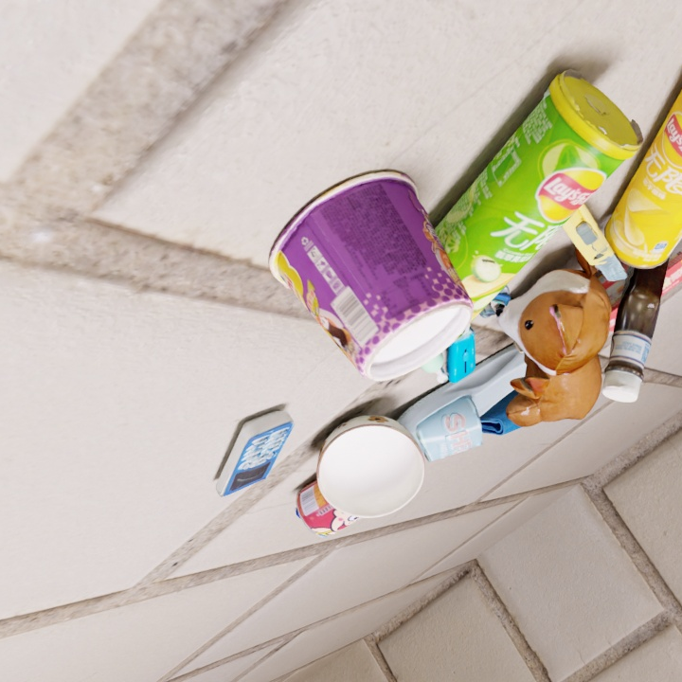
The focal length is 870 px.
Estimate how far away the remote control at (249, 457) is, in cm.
80.1
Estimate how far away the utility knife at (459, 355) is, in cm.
87.7
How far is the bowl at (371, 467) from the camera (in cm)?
92.9
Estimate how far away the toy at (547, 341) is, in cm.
88.9
